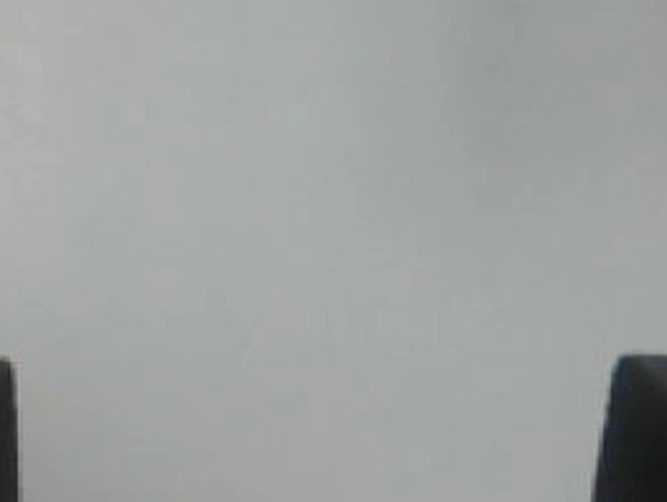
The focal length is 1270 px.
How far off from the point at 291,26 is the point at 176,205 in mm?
56

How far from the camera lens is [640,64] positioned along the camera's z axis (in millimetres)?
329

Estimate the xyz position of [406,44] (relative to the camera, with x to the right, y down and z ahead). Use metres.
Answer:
(0.019, -0.053, 0.327)

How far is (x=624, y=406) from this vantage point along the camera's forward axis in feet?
0.37

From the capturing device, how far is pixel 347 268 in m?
0.34

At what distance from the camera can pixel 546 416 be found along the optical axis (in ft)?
1.15

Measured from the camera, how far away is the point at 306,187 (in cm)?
33.5

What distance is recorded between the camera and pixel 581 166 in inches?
13.18

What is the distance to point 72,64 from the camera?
1.075 ft

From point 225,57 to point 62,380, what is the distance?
9.8 cm

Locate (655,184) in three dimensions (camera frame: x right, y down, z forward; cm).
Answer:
(8.4, -1.8, 33.6)

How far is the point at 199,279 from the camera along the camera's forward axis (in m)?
0.34

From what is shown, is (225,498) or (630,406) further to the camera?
(225,498)

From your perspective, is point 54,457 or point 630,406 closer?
point 630,406

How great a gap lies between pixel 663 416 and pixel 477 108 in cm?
23.1

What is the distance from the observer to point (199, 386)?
34.7 centimetres

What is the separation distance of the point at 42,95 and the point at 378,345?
0.364ft

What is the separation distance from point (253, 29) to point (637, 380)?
22.8cm

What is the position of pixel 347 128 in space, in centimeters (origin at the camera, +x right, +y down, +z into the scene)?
(0.4, -3.2, 33.2)

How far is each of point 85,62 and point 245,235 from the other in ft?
0.20
